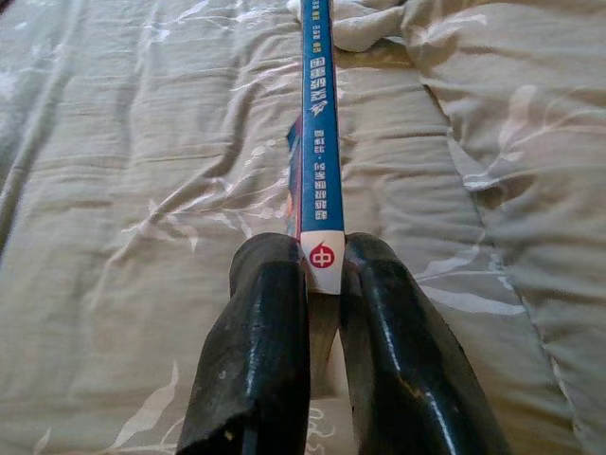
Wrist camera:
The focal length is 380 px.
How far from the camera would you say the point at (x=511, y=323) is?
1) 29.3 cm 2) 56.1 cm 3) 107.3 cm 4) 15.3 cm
1)
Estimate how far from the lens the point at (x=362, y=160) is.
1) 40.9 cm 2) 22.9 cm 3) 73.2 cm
1)
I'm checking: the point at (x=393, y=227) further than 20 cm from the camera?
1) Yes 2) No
1)
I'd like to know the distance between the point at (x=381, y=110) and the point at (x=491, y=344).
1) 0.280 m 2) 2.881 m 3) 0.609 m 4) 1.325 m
1)
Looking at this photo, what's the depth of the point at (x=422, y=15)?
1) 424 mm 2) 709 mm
1)
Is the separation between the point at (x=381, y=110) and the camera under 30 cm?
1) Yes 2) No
2)
